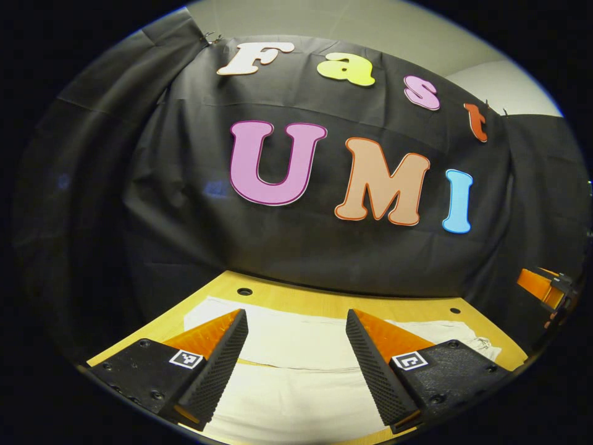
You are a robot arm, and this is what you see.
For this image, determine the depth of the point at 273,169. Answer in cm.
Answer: 61 centimetres
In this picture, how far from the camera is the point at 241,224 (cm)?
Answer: 64 centimetres
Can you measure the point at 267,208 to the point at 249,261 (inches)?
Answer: 9 inches
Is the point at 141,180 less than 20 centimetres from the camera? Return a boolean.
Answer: false
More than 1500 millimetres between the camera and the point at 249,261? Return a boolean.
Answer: false
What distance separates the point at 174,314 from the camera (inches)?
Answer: 15 inches
